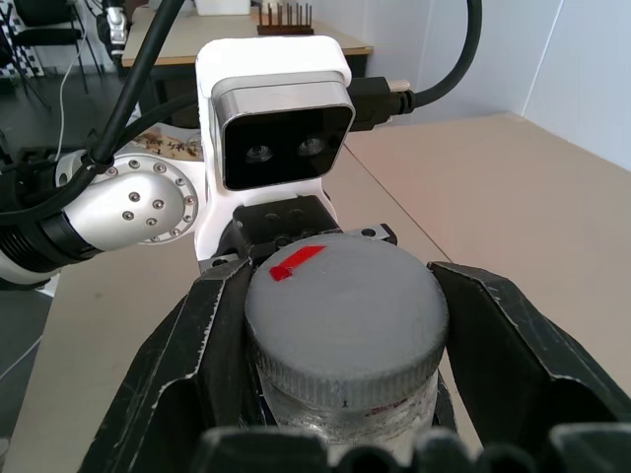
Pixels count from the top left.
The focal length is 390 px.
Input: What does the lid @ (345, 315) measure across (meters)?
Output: 0.042
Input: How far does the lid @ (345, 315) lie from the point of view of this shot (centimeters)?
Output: 8.2
